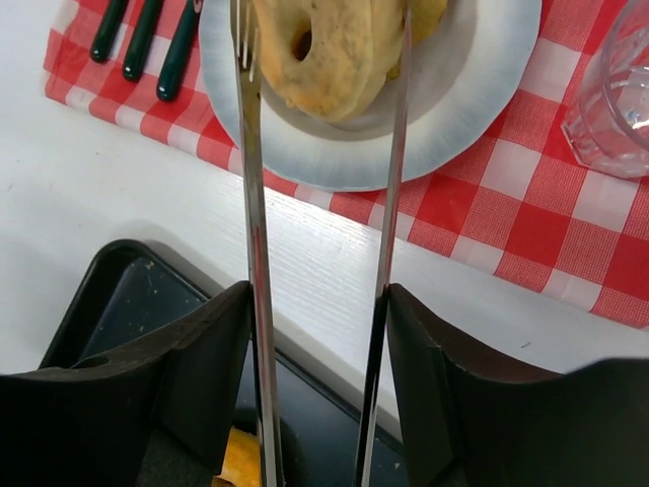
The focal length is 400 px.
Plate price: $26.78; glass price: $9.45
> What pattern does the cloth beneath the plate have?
Red and white checks
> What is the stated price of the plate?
The stated price of the plate is $26.78.
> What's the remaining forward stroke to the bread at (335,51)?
about 13.0 cm
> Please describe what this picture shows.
A gripper with two long metal jaws reaches over a pale plate of ring-shaped food on a red and white cloth, with a dark tray, green-handled cutlery and a clear glass nearby.
